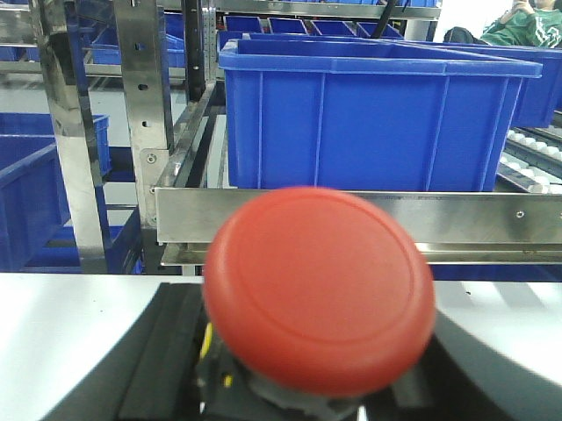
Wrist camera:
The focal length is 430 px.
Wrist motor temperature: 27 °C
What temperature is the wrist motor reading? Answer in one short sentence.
The wrist motor is reading 27 °C.

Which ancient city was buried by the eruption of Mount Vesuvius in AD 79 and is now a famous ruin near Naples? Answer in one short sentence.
The city was Pompeii.

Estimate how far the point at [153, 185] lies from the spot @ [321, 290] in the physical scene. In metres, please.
That's roughly 0.573 meters.

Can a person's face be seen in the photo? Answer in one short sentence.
No, there is no person's face in view.

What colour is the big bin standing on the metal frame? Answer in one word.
Blue

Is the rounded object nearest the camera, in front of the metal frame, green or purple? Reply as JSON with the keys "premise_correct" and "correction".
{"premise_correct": false, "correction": "It is neither green nor purple; the rounded object nearest the camera is red."}

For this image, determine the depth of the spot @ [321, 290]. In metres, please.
Looks like 0.078 meters.

